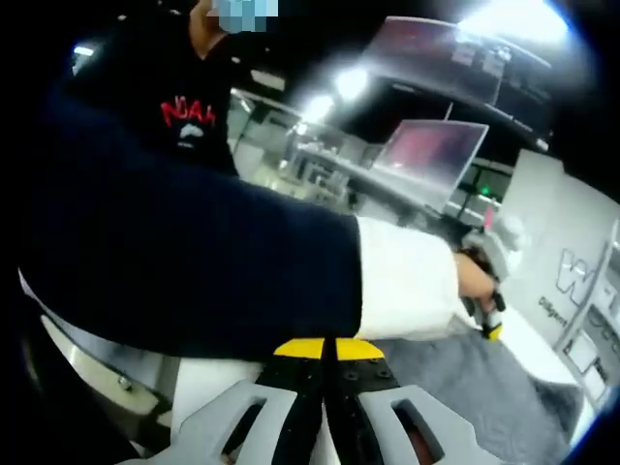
In three-dimensional space, how far apart are the surface at <441, 130> and the surface at <435, 131> in m? Digits only. 0.022
Distance from camera: which is greater, the surface at <294, 393> or the surface at <441, 130>? surface at <441, 130>
i need the depth for the surface at <462, 210>
I need it in m. Digits only. 3.164
What margin of depth does the surface at <396, 163> have over the surface at <436, 128> in m? Digits only. 0.098
Depth reading at the surface at <435, 131> in m? Digits only. 0.438
how far is it the surface at <436, 128> to the surface at <450, 131>
I need it in m. Digits only. 0.062
Estimate the true distance between the surface at <294, 393> and the surface at <396, 163>. I need it in m. Digits only. 0.596
Find the distance between the surface at <450, 131> and the camera. I need it in m. Digits only. 0.388
